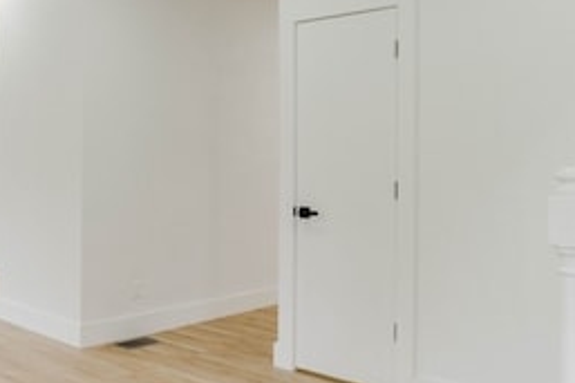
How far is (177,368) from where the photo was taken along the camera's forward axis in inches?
157

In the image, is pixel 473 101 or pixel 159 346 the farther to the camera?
pixel 159 346

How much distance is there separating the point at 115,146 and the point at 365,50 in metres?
1.77

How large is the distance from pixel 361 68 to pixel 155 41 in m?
1.65

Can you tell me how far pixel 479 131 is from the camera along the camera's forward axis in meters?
3.57

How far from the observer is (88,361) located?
396 cm

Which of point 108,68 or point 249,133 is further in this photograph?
point 249,133

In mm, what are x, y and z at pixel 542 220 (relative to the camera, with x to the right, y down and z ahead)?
(1114, 132, 3431)

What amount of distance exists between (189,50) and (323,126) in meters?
1.51

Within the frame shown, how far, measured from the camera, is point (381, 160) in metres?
3.87

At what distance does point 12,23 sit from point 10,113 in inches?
27.5

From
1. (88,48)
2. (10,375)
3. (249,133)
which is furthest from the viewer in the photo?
(249,133)

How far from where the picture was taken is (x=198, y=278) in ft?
16.8

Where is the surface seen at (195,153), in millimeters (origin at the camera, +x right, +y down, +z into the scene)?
(-723, -294, 5058)

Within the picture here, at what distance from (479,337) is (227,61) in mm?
2841

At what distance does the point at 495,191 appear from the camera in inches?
139

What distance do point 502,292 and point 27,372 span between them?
256 cm

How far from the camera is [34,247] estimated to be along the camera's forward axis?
4.54 m

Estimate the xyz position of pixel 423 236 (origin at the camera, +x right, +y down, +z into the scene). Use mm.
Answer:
(664, 232, 3735)

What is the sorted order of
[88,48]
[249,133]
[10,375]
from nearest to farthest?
[10,375] < [88,48] < [249,133]

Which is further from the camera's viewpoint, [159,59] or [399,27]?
[159,59]

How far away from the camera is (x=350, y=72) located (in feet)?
13.0

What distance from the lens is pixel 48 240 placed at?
14.6ft
